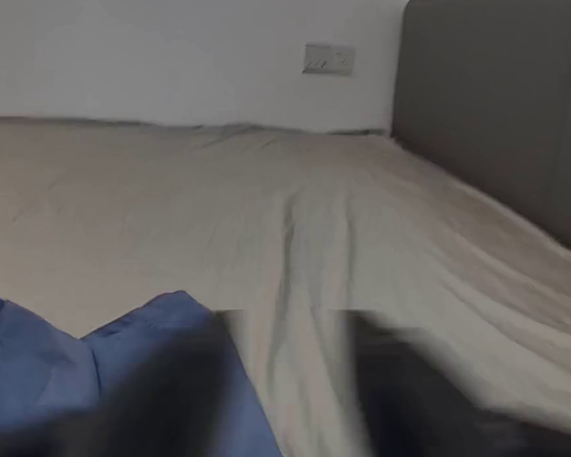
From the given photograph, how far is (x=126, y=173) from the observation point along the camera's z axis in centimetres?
75.5

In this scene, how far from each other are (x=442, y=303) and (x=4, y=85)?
1417 mm

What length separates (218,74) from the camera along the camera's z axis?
111.8cm

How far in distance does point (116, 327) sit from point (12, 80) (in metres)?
1.149

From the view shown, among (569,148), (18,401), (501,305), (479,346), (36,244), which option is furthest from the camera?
(569,148)

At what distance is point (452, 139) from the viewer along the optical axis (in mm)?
894

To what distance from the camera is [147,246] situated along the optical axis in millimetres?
522

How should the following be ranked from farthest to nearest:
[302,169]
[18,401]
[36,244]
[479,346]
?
[302,169], [36,244], [479,346], [18,401]

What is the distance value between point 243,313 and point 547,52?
697 mm

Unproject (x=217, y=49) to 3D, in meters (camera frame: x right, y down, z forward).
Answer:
(-0.223, -0.564, 1.076)

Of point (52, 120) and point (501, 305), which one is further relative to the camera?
point (52, 120)

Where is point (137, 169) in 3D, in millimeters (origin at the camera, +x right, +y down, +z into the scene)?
(-331, -123, 783)

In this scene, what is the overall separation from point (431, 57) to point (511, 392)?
934 mm

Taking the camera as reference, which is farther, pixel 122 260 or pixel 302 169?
pixel 302 169

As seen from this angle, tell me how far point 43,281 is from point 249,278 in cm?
27.1

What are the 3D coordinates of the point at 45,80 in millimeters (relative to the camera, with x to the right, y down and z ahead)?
(-821, -459, 1014)

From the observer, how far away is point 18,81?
0.993 metres

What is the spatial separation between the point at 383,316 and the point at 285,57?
965mm

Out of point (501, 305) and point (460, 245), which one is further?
point (460, 245)

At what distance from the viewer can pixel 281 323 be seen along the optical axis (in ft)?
1.358

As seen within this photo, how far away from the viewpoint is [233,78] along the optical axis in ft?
3.711

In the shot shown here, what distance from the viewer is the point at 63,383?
274mm

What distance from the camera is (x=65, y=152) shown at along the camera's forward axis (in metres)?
0.826
